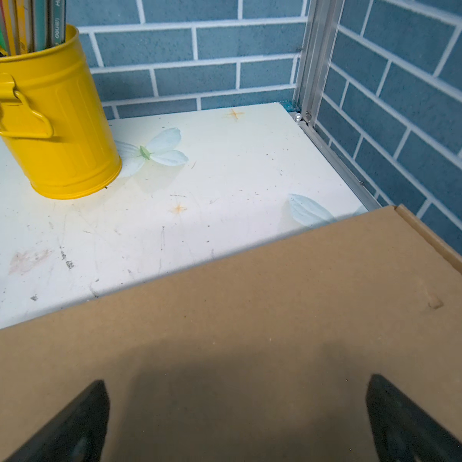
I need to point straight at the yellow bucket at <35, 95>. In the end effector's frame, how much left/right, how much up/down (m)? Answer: Left: 0.144 m, then up: 0.092 m
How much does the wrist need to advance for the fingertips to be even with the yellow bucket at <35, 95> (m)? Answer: ~0.158 m
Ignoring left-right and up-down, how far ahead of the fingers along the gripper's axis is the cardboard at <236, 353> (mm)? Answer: ~24 mm
